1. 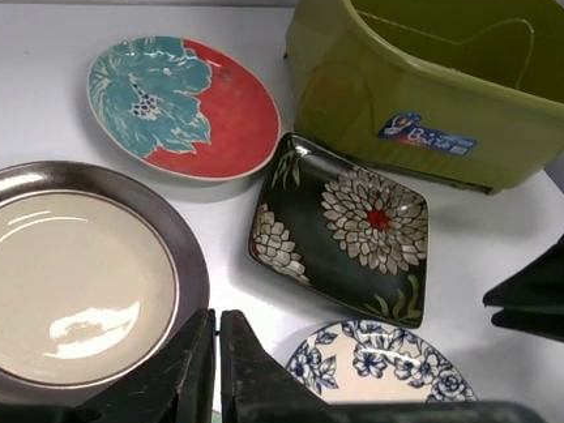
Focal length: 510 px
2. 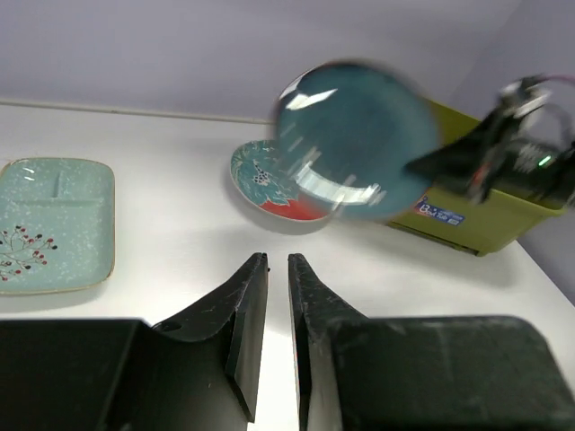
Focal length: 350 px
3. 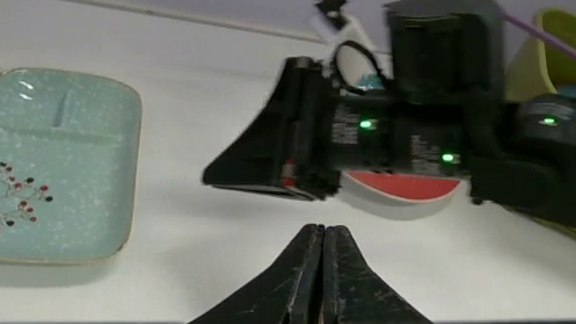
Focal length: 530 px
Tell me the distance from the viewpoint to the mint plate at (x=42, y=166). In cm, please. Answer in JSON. {"answer_cm": 46}
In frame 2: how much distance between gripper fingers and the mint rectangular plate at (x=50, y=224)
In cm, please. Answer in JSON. {"answer_cm": 42}
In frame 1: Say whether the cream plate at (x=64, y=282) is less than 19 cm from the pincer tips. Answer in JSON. {"answer": false}
